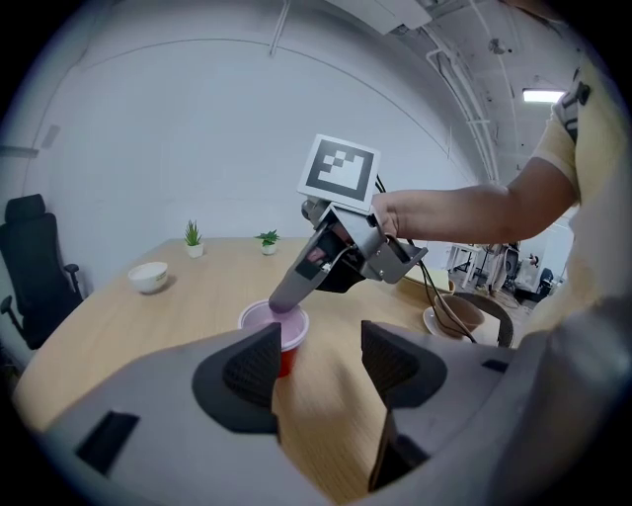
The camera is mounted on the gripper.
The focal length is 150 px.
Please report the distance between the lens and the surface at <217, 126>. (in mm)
604
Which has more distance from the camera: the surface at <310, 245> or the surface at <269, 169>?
surface at <269, 169>
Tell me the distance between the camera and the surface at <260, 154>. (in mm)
767
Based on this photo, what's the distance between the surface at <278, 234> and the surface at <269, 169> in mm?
416
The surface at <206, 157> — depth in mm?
641
